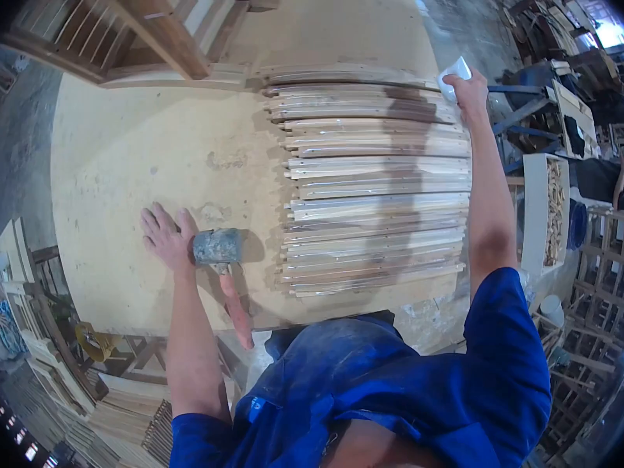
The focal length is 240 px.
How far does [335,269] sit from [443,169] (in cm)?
32.7

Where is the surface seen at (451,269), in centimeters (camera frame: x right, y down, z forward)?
(34.3, 8.9, 51.5)

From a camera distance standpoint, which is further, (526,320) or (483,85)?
(483,85)

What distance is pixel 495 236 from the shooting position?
29.0cm

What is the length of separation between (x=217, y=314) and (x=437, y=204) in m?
0.564

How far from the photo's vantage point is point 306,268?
481 mm

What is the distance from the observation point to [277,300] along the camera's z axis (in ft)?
1.704

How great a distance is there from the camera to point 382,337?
35.8 cm

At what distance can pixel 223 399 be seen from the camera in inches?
10.37

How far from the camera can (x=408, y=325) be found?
1.494 metres

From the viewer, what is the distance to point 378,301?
544 millimetres

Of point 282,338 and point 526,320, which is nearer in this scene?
point 526,320

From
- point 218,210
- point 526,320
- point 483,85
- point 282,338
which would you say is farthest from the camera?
point 282,338

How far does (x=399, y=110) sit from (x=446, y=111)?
12.5 cm

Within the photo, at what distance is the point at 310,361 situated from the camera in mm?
315

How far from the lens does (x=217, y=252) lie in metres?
0.419

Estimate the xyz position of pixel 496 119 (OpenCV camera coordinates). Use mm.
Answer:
(1381, -851, 1245)

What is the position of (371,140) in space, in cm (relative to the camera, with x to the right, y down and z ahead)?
(11.8, -18.7, 44.3)

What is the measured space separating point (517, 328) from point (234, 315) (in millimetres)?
511

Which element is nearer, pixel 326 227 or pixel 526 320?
pixel 526 320

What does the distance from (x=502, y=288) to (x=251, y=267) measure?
462 mm

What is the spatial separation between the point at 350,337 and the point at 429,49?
68.5 cm

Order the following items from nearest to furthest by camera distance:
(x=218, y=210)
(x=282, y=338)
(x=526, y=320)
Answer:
(x=526, y=320) → (x=218, y=210) → (x=282, y=338)
